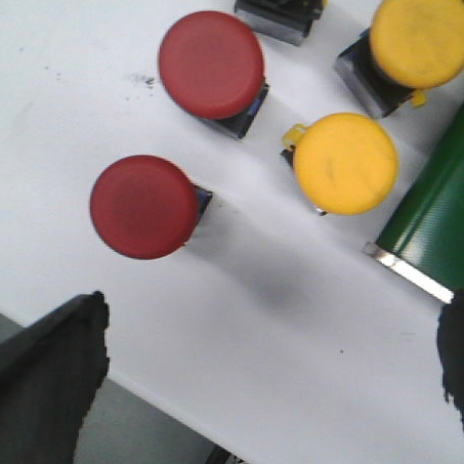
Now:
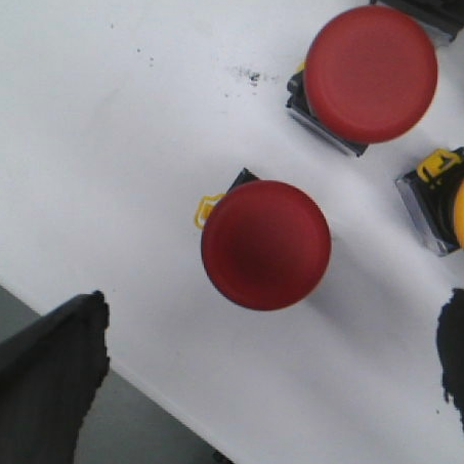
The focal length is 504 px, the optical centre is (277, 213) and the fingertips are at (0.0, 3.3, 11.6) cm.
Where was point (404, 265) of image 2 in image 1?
[297, 229]
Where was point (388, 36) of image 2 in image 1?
[217, 33]
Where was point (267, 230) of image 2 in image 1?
[140, 193]
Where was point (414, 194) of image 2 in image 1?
[287, 163]
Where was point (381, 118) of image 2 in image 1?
[222, 96]
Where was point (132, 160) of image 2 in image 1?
[52, 162]
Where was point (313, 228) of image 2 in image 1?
[178, 186]
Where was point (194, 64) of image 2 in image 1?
[95, 74]
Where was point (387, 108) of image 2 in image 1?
[225, 88]
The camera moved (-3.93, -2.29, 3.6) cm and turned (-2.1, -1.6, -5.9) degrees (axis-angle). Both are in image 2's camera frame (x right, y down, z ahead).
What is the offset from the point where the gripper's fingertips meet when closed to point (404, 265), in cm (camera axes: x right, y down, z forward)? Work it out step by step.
In image 1: (297, 229)
Lens distortion: small
With the camera's turn undone = (297, 229) rotated by (2.1, 1.6, 5.9) degrees = (310, 213)
Shift in x = 310 - 404 = -94 px
Pixels from centre = 310 - 277 = 33 px
Depth = (focal length * move right - pixels from centre * move ahead) / shift = (504 * (-3.93) - 33 * 3.6) / (-94) = (-1980.72 - 118.8) / (-94) = -2099.52 / (-94) = 22.3 cm
Right of the camera = (x - centre x) * depth / focal length = (404 - 277) * 22.3 / 504 = 5.6 cm
Down from the camera = (y - centre y) * depth / focal length = (265 - 213) * 22.3 / 504 = 2.3 cm
From the fingertips = (right, down, depth) - fingertips = (5.6, 2.3, 22.3) - (0.0, 3.3, 11.6) = (5.6, -1.0, 10.7) cm
Would closing now pinch that exact spot? no
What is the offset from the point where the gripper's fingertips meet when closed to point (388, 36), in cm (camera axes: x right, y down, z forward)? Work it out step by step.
In image 1: (217, 33)
Lens distortion: small
With the camera's turn undone = (217, 33) rotated by (2.1, 1.6, 5.9) degrees = (250, 8)
Shift in x = 250 - 388 = -138 px
Pixels from centre = 250 - 277 = -27 px
Depth = (focal length * move right - pixels from centre * move ahead) / shift = (504 * (-3.93) - (-27) * 3.6) / (-138) = (-1980.72 - (-97.2)) / (-138) = -1883.52 / (-138) = 13.6 cm
Right of the camera = (x - centre x) * depth / focal length = (388 - 277) * 13.6 / 504 = 3.0 cm
Down from the camera = (y - centre y) * depth / focal length = (36 - 213) * 13.6 / 504 = -4.8 cm
From the fingertips = (right, down, depth) - fingertips = (3.0, -4.8, 13.6) - (0.0, 3.3, 11.6) = (3.0, -8.1, 2.0) cm
Would closing now pinch that exact spot? no
